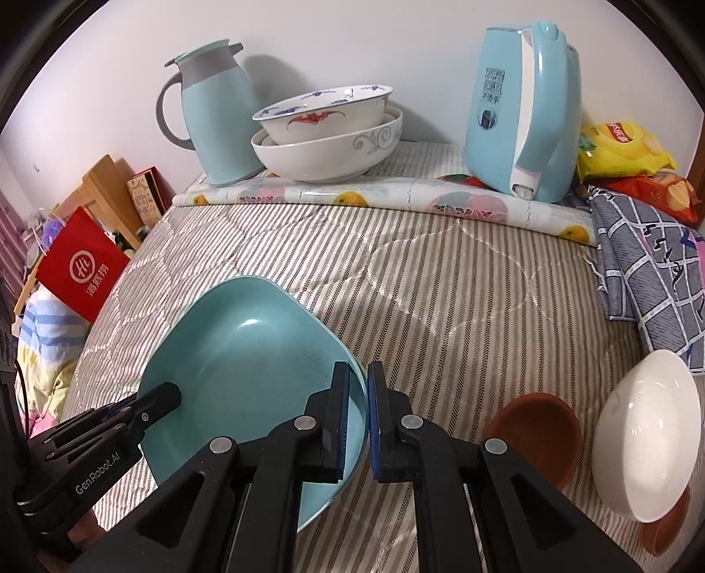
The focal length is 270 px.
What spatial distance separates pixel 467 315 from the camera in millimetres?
200

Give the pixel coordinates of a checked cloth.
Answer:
(647, 256)

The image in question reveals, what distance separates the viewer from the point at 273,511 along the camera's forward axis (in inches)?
1.68

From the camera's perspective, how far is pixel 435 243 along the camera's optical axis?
0.243m

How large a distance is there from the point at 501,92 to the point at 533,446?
302mm

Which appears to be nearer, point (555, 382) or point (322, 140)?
point (555, 382)

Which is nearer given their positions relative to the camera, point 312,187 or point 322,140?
point 322,140

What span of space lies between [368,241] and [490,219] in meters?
0.125

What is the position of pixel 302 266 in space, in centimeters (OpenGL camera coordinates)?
(-5.3, 3.3, -25.4)

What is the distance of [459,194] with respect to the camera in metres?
0.238

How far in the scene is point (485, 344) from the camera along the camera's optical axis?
0.603 ft

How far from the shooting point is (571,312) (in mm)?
183

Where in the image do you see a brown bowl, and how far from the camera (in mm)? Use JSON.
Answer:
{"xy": [535, 423], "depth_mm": 130}

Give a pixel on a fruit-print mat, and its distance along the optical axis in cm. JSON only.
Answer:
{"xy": [387, 199], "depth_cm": 26.2}

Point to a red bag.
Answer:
(81,269)

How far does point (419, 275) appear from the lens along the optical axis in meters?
0.227

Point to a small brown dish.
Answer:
(665, 529)

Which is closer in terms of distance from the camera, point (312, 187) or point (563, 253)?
point (563, 253)

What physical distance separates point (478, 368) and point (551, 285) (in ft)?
0.369

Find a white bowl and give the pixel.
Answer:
(647, 432)

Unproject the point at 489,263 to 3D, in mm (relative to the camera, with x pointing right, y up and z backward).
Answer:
(119, 34, -223)

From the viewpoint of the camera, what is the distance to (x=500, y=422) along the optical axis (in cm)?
12.9

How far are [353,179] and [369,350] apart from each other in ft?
0.659
